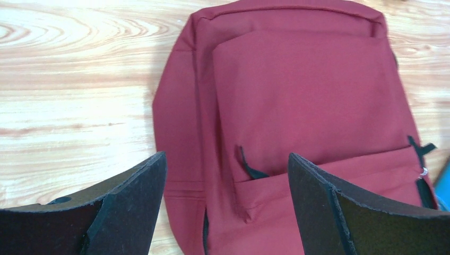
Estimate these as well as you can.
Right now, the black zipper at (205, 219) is 4.7 inches from the gripper tips.
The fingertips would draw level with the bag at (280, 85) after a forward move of 4.2 inches.
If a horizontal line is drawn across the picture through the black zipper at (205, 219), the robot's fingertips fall above it.
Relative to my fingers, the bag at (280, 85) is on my right.
